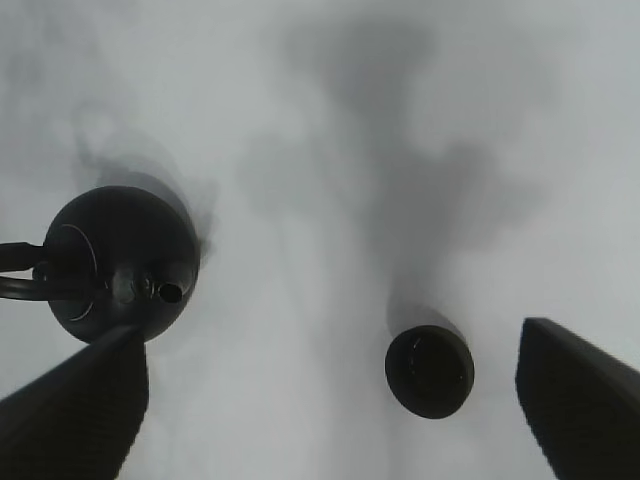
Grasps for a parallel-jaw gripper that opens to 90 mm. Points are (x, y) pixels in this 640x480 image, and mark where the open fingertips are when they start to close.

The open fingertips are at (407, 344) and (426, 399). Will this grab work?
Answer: No

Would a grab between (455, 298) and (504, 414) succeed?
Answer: No

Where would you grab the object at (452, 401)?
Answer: [[390, 319], [476, 418]]

